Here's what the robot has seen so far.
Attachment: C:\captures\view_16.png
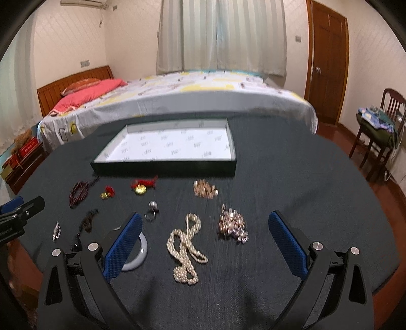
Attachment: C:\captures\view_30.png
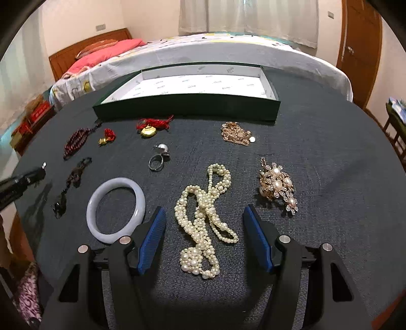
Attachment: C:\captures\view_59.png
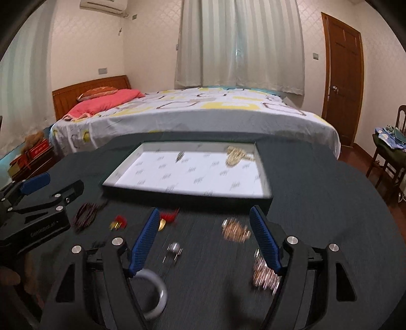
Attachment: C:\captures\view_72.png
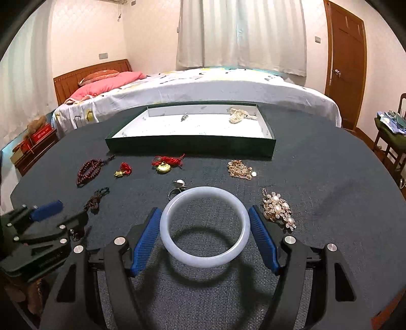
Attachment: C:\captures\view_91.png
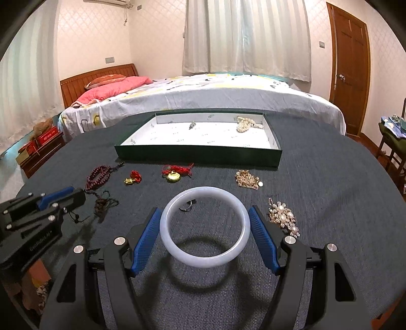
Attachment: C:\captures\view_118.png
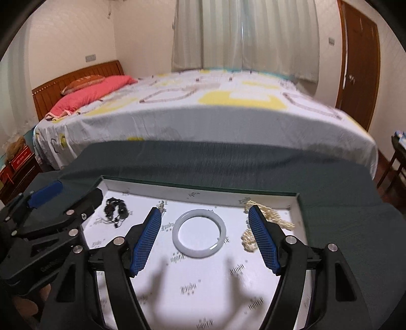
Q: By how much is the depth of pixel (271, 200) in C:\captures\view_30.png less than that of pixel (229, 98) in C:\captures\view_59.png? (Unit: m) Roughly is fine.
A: 0.80m
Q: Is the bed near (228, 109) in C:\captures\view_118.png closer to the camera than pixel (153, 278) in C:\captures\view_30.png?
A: No
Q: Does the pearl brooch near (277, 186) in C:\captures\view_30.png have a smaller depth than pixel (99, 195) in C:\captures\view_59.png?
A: Yes
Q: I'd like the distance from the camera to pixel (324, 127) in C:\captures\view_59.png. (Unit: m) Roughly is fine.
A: 0.50m
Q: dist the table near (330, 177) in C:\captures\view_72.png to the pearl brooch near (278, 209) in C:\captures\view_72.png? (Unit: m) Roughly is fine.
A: 0.14m
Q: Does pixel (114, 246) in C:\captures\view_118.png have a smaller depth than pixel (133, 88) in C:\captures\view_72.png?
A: Yes
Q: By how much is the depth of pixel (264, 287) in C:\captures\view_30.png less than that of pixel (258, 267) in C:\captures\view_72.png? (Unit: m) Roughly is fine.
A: 0.03m
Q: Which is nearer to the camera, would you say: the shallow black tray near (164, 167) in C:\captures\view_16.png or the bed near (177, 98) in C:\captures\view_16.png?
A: The shallow black tray
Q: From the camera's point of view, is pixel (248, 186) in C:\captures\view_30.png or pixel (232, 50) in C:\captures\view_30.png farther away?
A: Pixel (232, 50) in C:\captures\view_30.png
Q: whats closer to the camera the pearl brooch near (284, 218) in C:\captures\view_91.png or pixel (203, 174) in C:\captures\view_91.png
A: The pearl brooch near (284, 218) in C:\captures\view_91.png
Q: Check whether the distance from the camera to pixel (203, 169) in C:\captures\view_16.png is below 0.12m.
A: No
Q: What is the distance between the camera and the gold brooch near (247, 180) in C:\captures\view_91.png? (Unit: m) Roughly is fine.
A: 0.23m
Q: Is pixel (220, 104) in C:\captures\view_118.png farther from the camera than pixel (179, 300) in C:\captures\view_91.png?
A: Yes
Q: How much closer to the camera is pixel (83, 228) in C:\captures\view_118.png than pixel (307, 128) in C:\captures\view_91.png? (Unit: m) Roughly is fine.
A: 0.23m
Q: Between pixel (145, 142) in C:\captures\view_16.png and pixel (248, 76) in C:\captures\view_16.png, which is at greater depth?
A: Pixel (248, 76) in C:\captures\view_16.png
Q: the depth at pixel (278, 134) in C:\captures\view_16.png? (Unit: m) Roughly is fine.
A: 0.44m
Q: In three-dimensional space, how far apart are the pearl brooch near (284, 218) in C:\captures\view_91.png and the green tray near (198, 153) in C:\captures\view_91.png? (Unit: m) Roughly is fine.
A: 0.17m
